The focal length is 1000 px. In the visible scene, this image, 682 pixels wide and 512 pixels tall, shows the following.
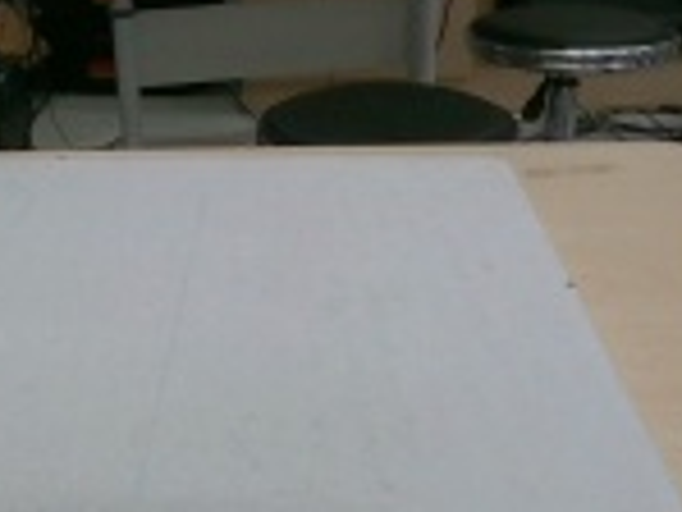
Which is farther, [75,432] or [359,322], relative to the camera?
[359,322]

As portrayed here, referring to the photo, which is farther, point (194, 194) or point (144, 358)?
point (194, 194)

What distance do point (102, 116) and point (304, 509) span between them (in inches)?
101.92

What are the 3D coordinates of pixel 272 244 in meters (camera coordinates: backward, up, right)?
(-0.356, 0.004, -0.026)

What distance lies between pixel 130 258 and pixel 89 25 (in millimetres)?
2663

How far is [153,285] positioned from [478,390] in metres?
0.114

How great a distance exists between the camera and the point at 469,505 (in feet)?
0.747

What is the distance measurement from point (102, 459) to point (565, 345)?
0.135m

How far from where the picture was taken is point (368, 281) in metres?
0.329

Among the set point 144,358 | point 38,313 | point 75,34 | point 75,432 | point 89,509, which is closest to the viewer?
point 89,509

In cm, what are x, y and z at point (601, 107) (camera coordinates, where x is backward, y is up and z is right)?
(-280.5, 39.5, 67.5)

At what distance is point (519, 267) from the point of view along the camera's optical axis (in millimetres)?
340

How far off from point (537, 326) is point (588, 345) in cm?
1.5

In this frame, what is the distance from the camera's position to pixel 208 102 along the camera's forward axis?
2.868 meters

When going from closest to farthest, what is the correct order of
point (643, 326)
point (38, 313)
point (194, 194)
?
point (38, 313)
point (643, 326)
point (194, 194)

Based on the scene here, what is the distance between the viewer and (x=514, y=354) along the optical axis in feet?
0.946

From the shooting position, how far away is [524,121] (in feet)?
5.410

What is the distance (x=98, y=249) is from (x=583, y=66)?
4.382ft

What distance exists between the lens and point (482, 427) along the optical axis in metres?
0.255

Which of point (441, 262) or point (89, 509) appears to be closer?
point (89, 509)

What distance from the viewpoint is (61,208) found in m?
0.386

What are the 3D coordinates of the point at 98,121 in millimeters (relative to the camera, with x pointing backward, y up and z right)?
(-2635, 366, -659)

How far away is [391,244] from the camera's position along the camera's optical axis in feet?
1.172
